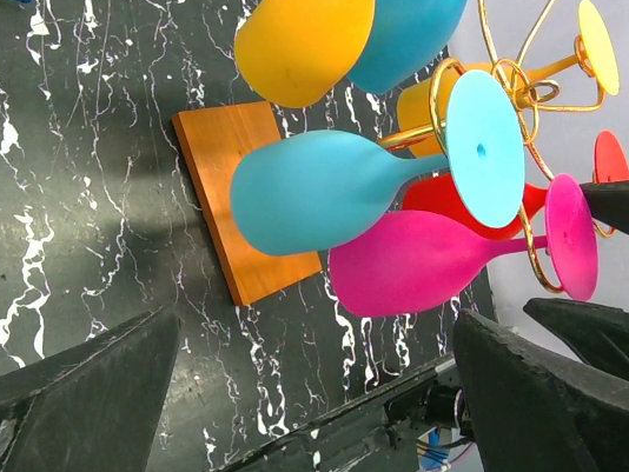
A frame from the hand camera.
**depth from camera for the spot at [305, 400]
I need it in cm.**
approximately 54.7 centimetres

**How far does the camera sit from the spot at [594, 299] (cm)?**
approximately 75.5 centimetres

**Where along the depth axis is the spot at [376, 307], counting from the camera (cm)?**
approximately 34.5 centimetres

**how far between the spot at [376, 307] and the spot at [305, 400]
I need it in cm.**
approximately 25.4 centimetres

**Figure out whether the spot at [616, 240] or the spot at [510, 392] is nearer the camera.**
the spot at [510, 392]

**distance from camera to the spot at [465, 418] (cm)?**
approximately 61.3 centimetres

